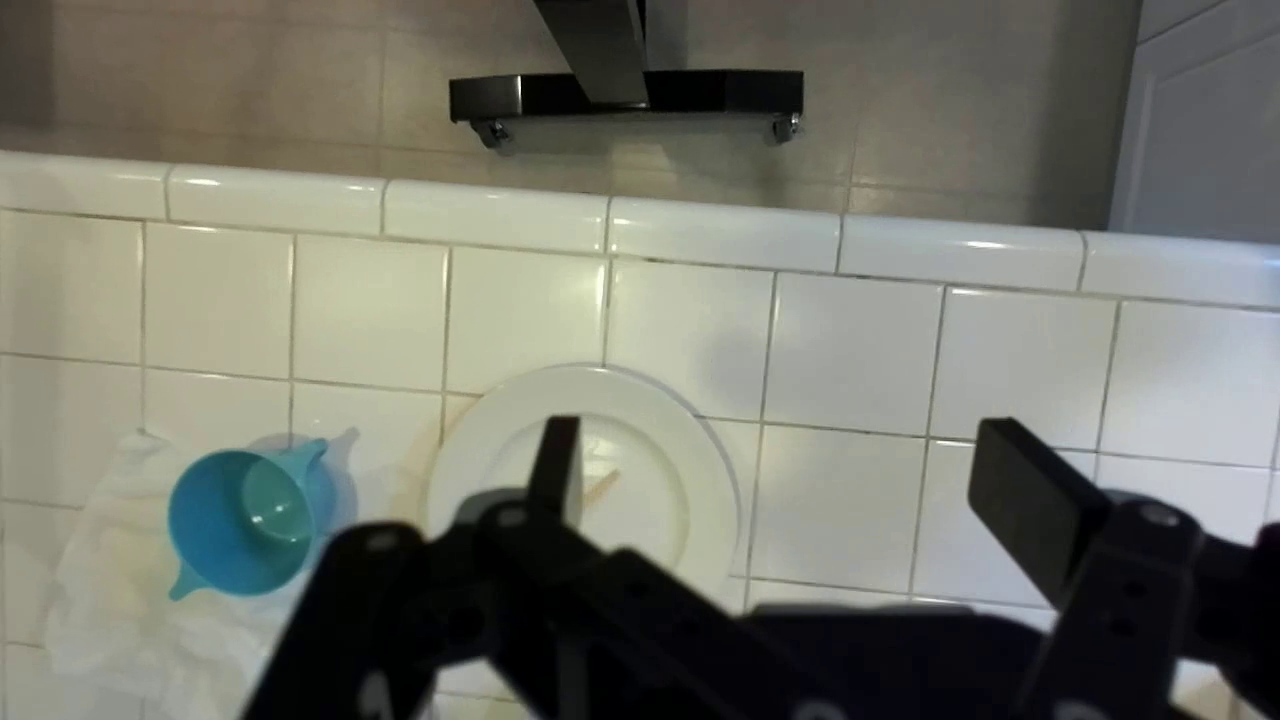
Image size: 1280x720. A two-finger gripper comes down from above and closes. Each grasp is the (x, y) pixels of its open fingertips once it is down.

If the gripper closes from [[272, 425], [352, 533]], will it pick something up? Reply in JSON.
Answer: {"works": true}

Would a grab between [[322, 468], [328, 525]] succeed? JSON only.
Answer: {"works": false, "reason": "too_narrow"}

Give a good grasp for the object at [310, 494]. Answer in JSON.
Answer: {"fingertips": [[282, 428], [349, 527]]}

